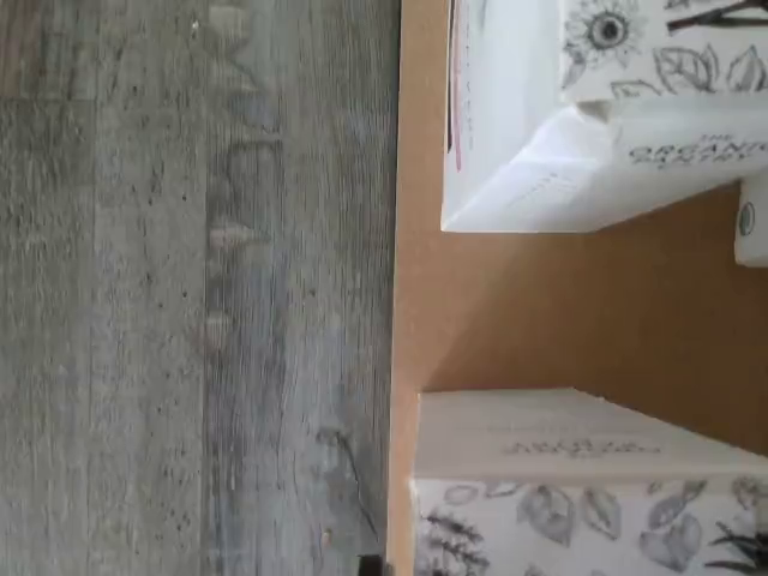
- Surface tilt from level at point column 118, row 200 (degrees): 0
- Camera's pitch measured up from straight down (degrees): 4
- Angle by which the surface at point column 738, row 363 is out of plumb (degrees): 86
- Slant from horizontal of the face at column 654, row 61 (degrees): 10
